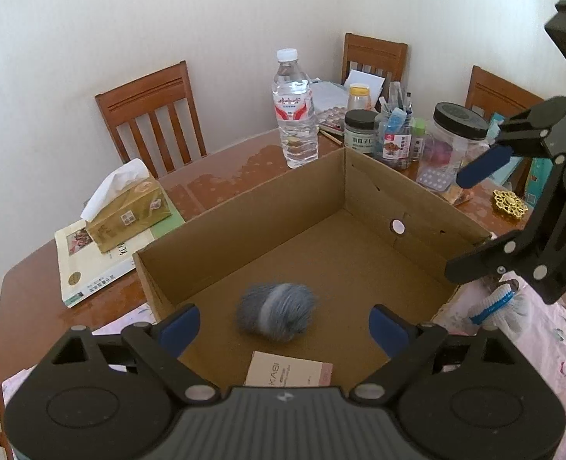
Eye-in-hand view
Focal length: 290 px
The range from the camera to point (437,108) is thirty-six centimetres.
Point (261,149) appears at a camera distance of sixty centimetres.
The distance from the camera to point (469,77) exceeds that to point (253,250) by forty-nine centimetres.
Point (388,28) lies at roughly one hundred four centimetres from the camera.
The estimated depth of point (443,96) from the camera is one hundred centimetres.
